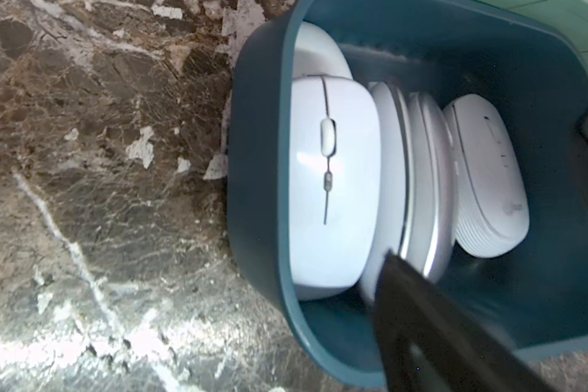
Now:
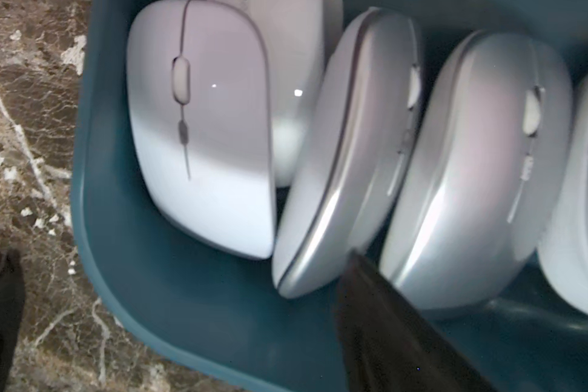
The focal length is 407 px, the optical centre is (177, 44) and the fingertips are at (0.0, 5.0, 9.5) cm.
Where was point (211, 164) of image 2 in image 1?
[343, 206]
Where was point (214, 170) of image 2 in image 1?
[345, 210]
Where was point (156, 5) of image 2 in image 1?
[299, 82]
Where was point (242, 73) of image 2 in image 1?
[367, 126]
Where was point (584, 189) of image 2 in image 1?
[467, 176]
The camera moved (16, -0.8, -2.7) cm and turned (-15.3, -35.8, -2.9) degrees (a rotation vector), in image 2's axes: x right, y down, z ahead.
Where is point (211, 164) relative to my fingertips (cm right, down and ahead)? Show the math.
In image 1: (343, 206)
Lens distortion: small
Without the rotation = (343, 206) rotated by (15.3, 35.8, 2.9) degrees = (759, 172)
Disparity in x = 759 - 211 = 548 px
Pixels from centre = 759 - 177 = 582 px
Depth = (focal length × move right - pixels from centre × move ahead) / disparity = (407 × 16 - 582 × (-2.7)) / 548 = (6512 - (-1571.4)) / 548 = 8083.4 / 548 = 14.8 cm
Right of the camera ≈ 1.2 cm
Down from the camera ≈ 4.1 cm
From the fingertips = (right, down, depth) - fingertips = (1.2, 4.1, 14.8) - (0.0, 5.0, 9.5) = (1.2, -0.9, 5.3) cm
Would closing now pinch that exact spot? no
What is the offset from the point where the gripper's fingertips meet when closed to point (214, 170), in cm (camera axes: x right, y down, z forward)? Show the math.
In image 1: (345, 210)
Lens distortion: small
Without the rotation = (345, 210) rotated by (15.3, 35.8, 2.9) degrees = (762, 178)
Disparity in x = 762 - 214 = 548 px
Pixels from centre = 762 - 177 = 585 px
Depth = (focal length × move right - pixels from centre × move ahead) / disparity = (407 × 16 - 585 × (-2.7)) / 548 = (6512 - (-1579.5)) / 548 = 8091.5 / 548 = 14.8 cm
Right of the camera ≈ 1.4 cm
Down from the camera ≈ 4.3 cm
From the fingertips = (right, down, depth) - fingertips = (1.4, 4.3, 14.8) - (0.0, 5.0, 9.5) = (1.4, -0.7, 5.3) cm
Would closing now pinch that exact spot? no
